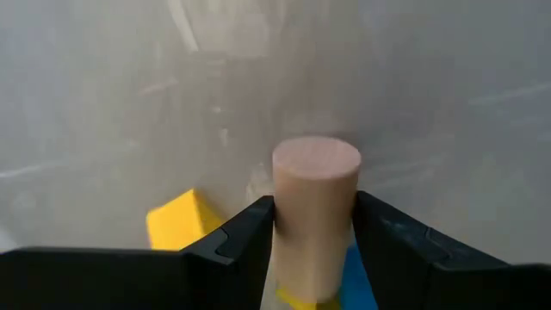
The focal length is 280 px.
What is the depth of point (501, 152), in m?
0.115
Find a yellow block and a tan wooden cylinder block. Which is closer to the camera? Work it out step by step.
Yellow block: pixel (184, 220), depth ≈ 12.2 cm
Tan wooden cylinder block: pixel (316, 160), depth ≈ 9.4 cm
Compare the depths: 9.4 < 12.2
Answer: tan wooden cylinder block
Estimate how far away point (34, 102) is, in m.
0.112
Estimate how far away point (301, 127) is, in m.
0.113
